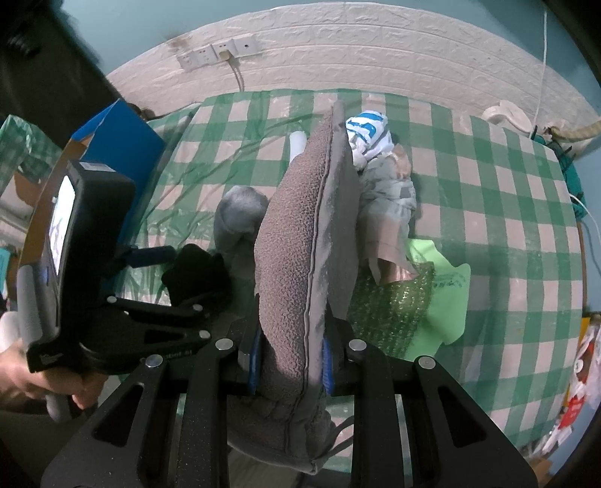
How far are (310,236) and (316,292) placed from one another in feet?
0.075

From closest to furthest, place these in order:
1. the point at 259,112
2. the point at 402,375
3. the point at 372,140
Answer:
1. the point at 402,375
2. the point at 372,140
3. the point at 259,112

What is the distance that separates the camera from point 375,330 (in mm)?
174

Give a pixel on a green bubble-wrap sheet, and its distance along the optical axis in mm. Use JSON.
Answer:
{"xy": [391, 300], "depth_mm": 173}

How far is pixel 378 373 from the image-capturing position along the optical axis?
62 millimetres

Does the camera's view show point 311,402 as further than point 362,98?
No

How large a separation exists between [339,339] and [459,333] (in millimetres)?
157

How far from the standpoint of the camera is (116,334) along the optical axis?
0.089 m

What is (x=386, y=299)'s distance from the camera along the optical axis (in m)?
0.175

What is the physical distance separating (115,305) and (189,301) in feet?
0.187

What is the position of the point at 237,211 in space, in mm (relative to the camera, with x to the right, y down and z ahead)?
(-43, -25, 183)

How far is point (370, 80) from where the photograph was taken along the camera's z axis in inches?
22.74

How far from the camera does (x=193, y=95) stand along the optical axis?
0.781 meters

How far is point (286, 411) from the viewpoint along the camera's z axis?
0.076 metres

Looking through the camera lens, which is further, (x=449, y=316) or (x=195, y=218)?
(x=195, y=218)

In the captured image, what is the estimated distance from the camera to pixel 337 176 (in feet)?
0.336

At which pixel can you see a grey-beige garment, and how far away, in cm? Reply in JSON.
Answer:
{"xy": [391, 210], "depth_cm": 17.1}

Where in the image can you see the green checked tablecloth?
(488,188)

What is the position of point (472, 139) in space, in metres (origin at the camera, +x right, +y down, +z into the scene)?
(0.225, -0.128, 0.199)

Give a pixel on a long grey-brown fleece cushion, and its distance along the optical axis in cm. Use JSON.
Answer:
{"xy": [304, 240], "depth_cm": 9.4}

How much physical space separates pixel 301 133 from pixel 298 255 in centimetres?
19.5
